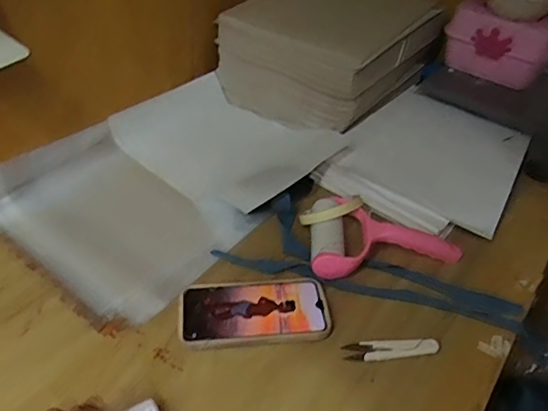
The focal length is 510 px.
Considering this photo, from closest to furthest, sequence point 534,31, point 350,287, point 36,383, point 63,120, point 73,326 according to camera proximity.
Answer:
point 36,383 < point 73,326 < point 350,287 < point 63,120 < point 534,31

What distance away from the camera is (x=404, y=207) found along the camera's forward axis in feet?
2.221

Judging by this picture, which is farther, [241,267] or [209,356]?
[241,267]

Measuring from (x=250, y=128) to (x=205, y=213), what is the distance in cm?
17.9

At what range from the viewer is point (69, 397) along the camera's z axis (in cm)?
47.7

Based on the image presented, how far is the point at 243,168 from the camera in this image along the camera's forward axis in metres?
0.715

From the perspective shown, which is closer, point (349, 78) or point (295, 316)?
point (295, 316)

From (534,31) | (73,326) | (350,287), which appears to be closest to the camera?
(73,326)

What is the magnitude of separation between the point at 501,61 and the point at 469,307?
465mm

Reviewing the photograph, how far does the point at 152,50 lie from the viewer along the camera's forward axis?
0.766 m

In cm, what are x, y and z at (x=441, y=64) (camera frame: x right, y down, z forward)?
(30.1, -25.2, 90.4)

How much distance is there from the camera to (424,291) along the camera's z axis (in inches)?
23.50

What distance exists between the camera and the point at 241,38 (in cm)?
81.6

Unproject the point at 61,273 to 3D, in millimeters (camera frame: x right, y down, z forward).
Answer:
(-244, 78, 587)

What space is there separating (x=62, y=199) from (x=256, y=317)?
0.319 m

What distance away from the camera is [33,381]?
1.593ft

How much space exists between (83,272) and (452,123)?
62.4cm

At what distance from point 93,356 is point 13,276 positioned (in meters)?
0.148

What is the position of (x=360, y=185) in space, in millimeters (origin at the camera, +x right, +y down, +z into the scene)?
(121, -28, 706)

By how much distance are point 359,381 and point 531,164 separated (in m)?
0.485

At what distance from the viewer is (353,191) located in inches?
28.09

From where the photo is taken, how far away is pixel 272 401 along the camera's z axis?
482 mm

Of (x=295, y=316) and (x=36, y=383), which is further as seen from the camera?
(x=295, y=316)
